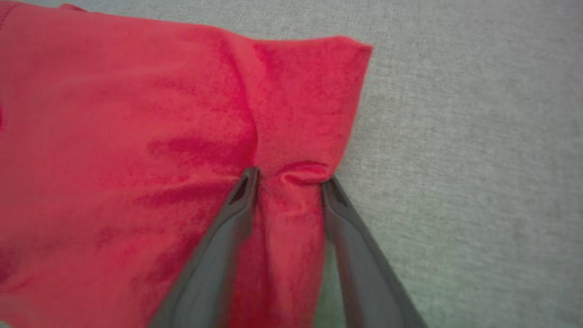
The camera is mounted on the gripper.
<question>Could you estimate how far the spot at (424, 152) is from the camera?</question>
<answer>9.8 centimeters</answer>
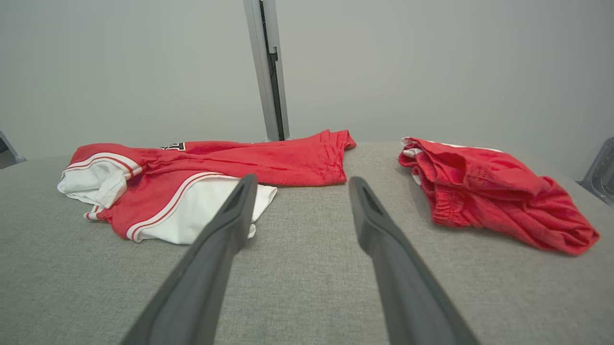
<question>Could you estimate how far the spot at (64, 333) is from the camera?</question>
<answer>16.2 centimeters</answer>
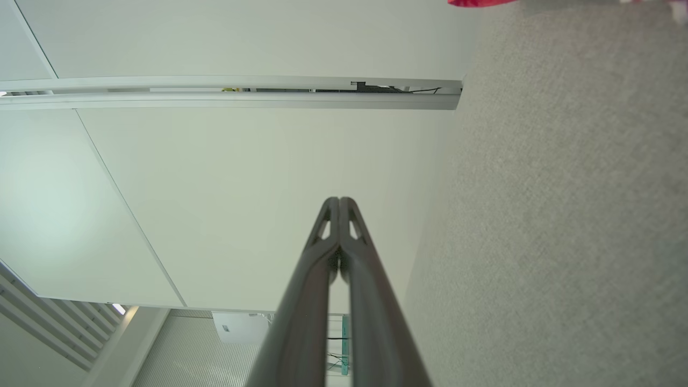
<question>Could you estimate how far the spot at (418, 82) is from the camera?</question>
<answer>62.6 centimeters</answer>
